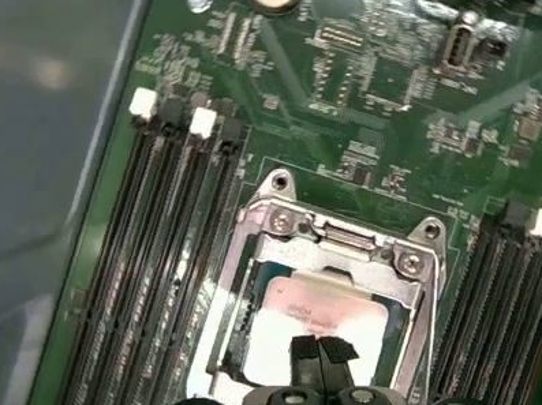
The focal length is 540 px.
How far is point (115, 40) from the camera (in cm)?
17.9
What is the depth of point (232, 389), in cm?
18.4
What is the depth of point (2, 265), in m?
0.150
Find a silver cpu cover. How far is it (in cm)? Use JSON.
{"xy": [306, 270], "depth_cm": 18.5}
